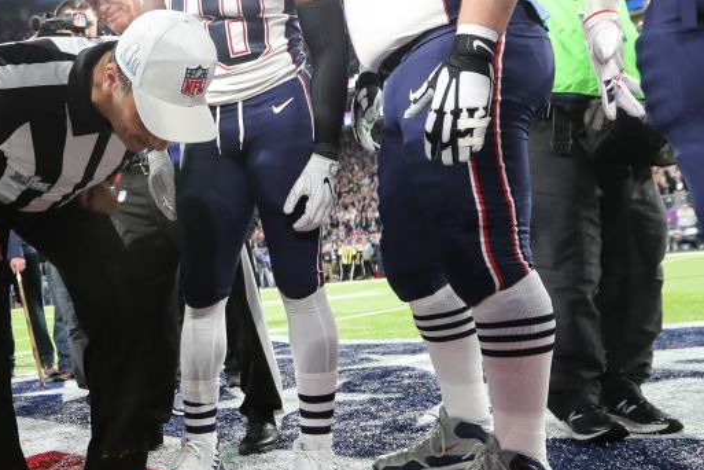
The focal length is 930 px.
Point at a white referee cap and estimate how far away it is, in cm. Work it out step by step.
Location: (170, 74)
Opposite edges: (153, 11), (188, 140)
Size in pixels = √((188 − 153)² + (140 − 11)²) = 134 px
Actual size ≈ 24.0 cm
Distance from the camera = focal length × actual size / size in pixels = 930 × 24.0 / 134 = 166.6 cm
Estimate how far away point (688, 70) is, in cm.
138.0
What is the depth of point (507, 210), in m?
1.726
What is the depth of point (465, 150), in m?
1.648
